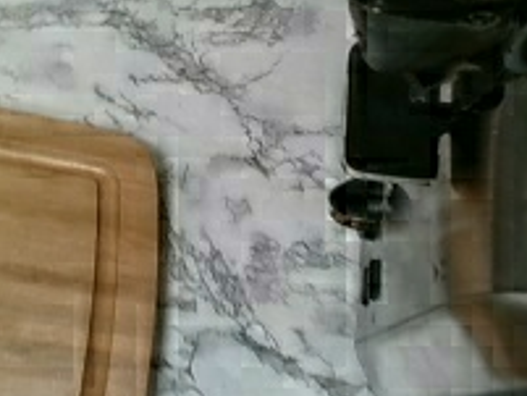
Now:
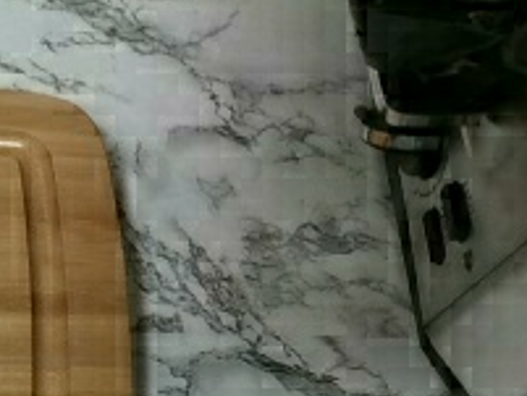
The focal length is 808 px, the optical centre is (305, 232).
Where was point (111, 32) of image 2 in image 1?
[181, 72]
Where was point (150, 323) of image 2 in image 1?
[175, 303]
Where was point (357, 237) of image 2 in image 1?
[336, 256]
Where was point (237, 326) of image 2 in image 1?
[234, 313]
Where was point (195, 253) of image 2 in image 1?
[214, 254]
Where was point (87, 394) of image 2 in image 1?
[121, 353]
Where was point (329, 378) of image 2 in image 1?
[293, 360]
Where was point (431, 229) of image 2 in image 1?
[366, 282]
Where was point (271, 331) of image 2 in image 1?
[258, 320]
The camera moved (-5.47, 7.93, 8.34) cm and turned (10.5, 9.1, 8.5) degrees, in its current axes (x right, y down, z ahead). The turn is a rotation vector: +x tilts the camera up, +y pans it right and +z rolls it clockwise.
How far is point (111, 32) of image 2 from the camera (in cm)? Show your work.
Match in image 1: (181, 72)
Lens distortion: small
Without the rotation = (181, 72) rotated by (-10.5, -9.1, -8.5) degrees = (37, 249)
Parallax in y = 249 − 32 = 217 px
Pixels from centre = 249 − 232 = 17 px
Depth = (focal length × move down − pixels from centre × move ahead) ÷ parallax = (808 × 7.93 − 17 × 8.34) ÷ 217 = (6407.44 − 141.78) ÷ 217 = 6265.66 ÷ 217 = 28.9 cm
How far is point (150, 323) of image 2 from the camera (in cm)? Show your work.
Match in image 1: (175, 303)
Lens distortion: small
Without the rotation = (175, 303) rotated by (-10.5, -9.1, -8.5) degrees = (56, 492)
Parallax in y = 492 − 323 = 169 px
Pixels from centre = 492 − 232 = 260 px
Depth = (focal length × move down − pixels from centre × move ahead) ÷ parallax = (808 × 7.93 − 260 × 8.34) ÷ 169 = (6407.44 − 2168.4) ÷ 169 = 4239.04 ÷ 169 = 25.1 cm
